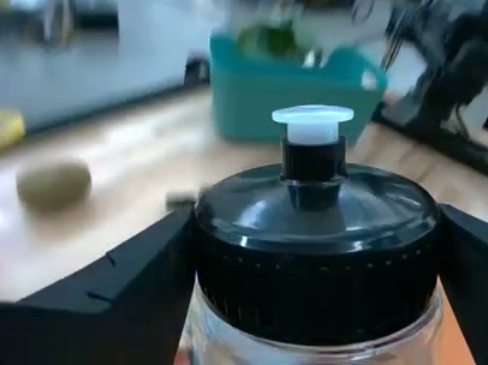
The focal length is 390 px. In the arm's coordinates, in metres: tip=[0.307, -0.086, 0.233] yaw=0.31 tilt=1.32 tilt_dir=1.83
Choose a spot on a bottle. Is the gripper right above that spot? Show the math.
Bottle: at (316, 316)
Where the gripper would land: (319, 220)
Gap right in the image: about -0.004 m
Gap up in the image: about -0.033 m
Image right, in the arm's axes = (cos(yaw), sin(yaw)) = (cos(0.31), sin(0.31)) = (0.952, 0.305)
Image up, in the arm's axes = (-sin(yaw), cos(yaw)) = (-0.305, 0.952)
Move = gap right * image right + gap up * image up = -0.004 * (0.952, 0.305) + (-0.033) * (-0.305, 0.952) = (0.006, -0.033) m
Target = tip + move = (0.307, -0.086) + (0.006, -0.033) = (0.313, -0.119) m
Distance to move = sqrt(0.006^2 + (-0.033)^2) = 0.034 m
Lined up (within 0.02 m)? 0.034 >= 0.02, so no
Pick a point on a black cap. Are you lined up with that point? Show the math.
Black cap: at (315, 221)
Where the gripper would land: (319, 220)
Gap right in the image: about -0.006 m
Gap up in the image: about -0.019 m
Image right, in the arm's axes = (cos(yaw), sin(yaw)) = (cos(0.31), sin(0.31)) = (0.952, 0.305)
Image up, in the arm's axes = (-sin(yaw), cos(yaw)) = (-0.305, 0.952)
Move = gap right * image right + gap up * image up = -0.006 * (0.952, 0.305) + (-0.019) * (-0.305, 0.952) = (0.000, -0.020) m
Target = tip + move = (0.307, -0.086) + (0.000, -0.020) = (0.307, -0.106) m
Distance to move = sqrt(0.000^2 + (-0.020)^2) = 0.02000 m
Lined up (within 0.02 m)? 0.02000 >= 0.02, so no
